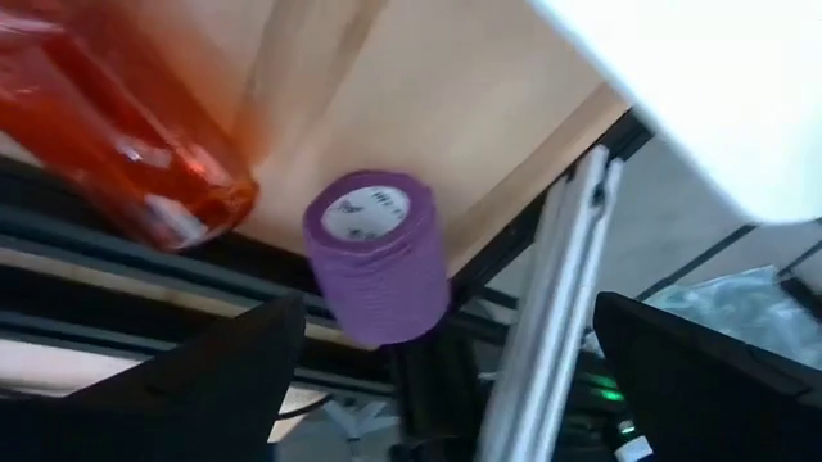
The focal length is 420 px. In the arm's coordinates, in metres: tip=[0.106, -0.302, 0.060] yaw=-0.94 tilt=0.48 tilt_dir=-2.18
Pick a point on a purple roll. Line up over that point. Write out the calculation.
Purple roll: pixel (376, 257)
Going straight down, the gripper lands at: (427, 214)
Offset right in the image ≈ -0.018 m
Offset up in the image ≈ -0.003 m
Image right, in the arm's axes = (cos(yaw), sin(yaw)) = (cos(-0.94), sin(-0.94)) = (0.590, -0.808)
Image up, in the arm's axes = (-sin(yaw), cos(yaw)) = (0.808, 0.590)
Move = offset right * image right + offset up * image up = -0.018 * (0.590, -0.808) + (-0.003) * (0.808, 0.590) = (-0.013, 0.013) m
New position = tip + move = (0.106, -0.302) + (-0.013, 0.013) = (0.093, -0.289) m
Length of the move = sqrt((-0.013)^2 + 0.013^2) = 0.018 m
Lined up before the move (within 0.02 m)? 0.018 < 0.02, so yes
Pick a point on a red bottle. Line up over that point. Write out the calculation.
Red bottle: pixel (122, 141)
Going straight down, the gripper lands at: (427, 214)
Offset right in the image ≈ -0.084 m
Offset up in the image ≈ 0.029 m
Image right, in the arm's axes = (cos(yaw), sin(yaw)) = (cos(-0.94), sin(-0.94)) = (0.590, -0.808)
Image up, in the arm's axes = (-sin(yaw), cos(yaw)) = (0.808, 0.590)
Move = offset right * image right + offset up * image up = -0.084 * (0.590, -0.808) + 0.029 * (0.808, 0.590) = (-0.026, 0.085) m
New position = tip + move = (0.106, -0.302) + (-0.026, 0.085) = (0.080, -0.217) m
Length of the move = sqrt((-0.026)^2 + 0.085^2) = 0.089 m
Lined up before the move (within 0.02 m)? 0.089 >= 0.02, so no
